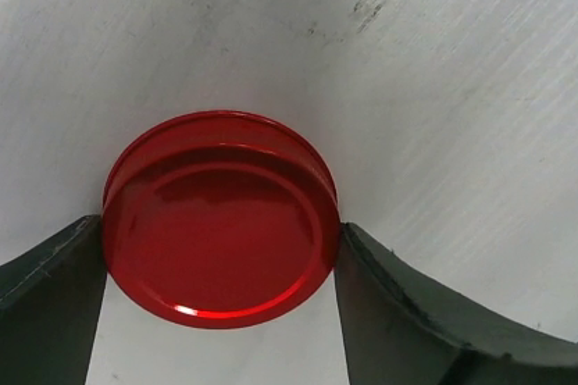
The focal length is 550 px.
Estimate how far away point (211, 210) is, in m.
0.13
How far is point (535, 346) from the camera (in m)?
0.07
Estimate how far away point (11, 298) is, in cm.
9.1
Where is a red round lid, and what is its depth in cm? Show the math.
Location: (221, 220)
Edge pixels: (102, 220), (339, 220)
Apparent size = 339 - 102 = 237 px
Real size ≈ 5.9 cm
Distance = focal length · real size / apparent size = 550 · 5.9 / 237 = 13.7 cm
